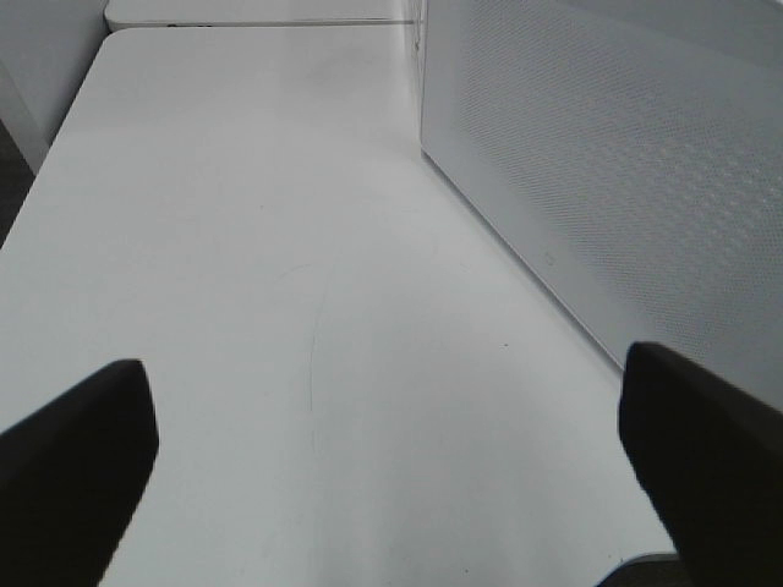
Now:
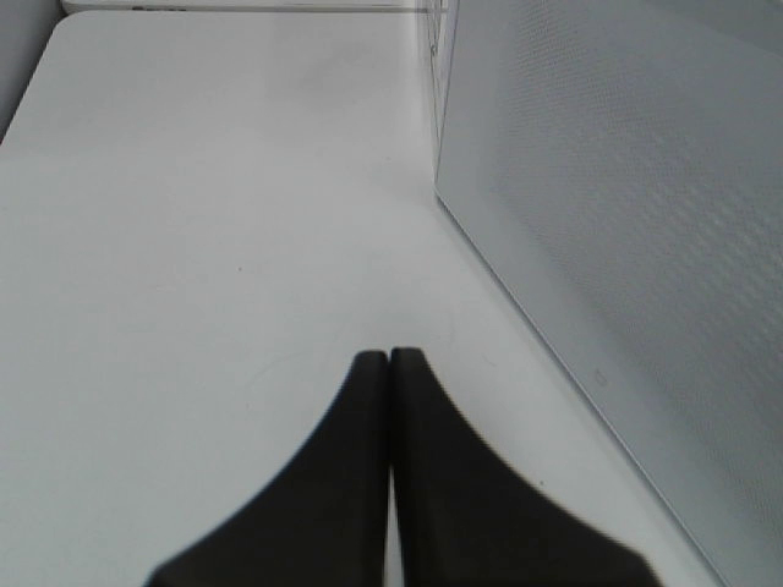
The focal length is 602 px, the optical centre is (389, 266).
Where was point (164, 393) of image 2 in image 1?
[203, 292]
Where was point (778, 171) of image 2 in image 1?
[633, 41]
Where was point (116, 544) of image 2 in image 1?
[169, 392]
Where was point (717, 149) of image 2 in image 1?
[599, 38]
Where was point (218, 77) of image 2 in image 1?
[240, 74]
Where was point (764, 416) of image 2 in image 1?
[651, 236]
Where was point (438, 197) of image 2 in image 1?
[422, 150]
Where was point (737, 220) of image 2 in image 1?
[616, 87]
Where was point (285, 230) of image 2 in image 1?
[298, 180]
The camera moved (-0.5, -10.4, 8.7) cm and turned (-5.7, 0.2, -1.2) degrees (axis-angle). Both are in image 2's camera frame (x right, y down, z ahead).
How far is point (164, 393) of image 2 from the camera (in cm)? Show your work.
Same point in image 1: (203, 292)
Lens distortion: small
Corrected for the turn = (203, 292) rotated by (5.7, -0.2, 1.2) degrees = (201, 228)
Parallax in y = 228 − 393 = -165 px
Pixels from centre = 228 − 266 = -38 px
Depth = (focal length × move down − pixels from centre × move ahead) / parallax = (602 × (-10.4) − (-38) × 8.7) / (-165) = (-6260.8 − (-330.6)) / (-165) = -5930.2 / (-165) = 35.9 cm
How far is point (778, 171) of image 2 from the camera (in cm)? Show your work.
Same point in image 1: (633, 41)
Lens distortion: small
Corrected for the turn = (633, 41) rotated by (5.7, -0.2, 1.2) degrees = (647, -24)
Parallax in y = -24 − 171 = -195 px
Pixels from centre = -24 − 266 = -290 px
Depth = (focal length × move down − pixels from centre × move ahead) / parallax = (602 × (-10.4) − (-290) × 8.7) / (-195) = (-6260.8 − (-2523)) / (-195) = -3737.8 / (-195) = 19.2 cm
